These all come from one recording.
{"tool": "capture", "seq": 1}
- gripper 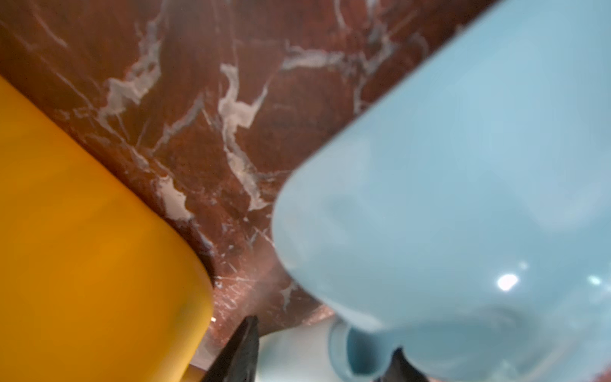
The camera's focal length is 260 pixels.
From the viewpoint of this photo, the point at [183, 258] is 10cm away.
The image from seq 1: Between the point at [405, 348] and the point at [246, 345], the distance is 5cm.
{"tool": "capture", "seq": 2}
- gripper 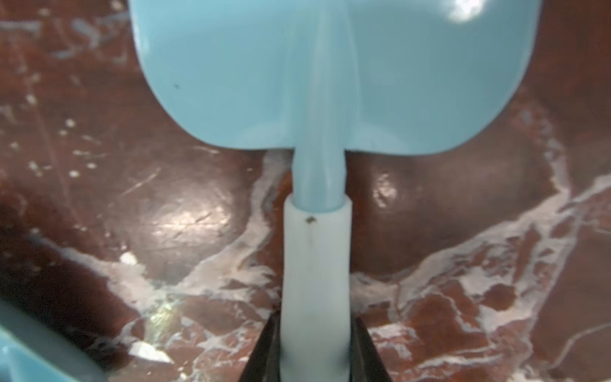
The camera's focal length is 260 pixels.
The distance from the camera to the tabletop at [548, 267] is 9cm.
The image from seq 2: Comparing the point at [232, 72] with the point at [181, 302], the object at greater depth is the point at [181, 302].
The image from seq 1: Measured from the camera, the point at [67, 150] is 9cm away.
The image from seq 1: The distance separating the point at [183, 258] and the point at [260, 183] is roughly 5cm.
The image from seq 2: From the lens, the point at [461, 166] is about 7cm away.
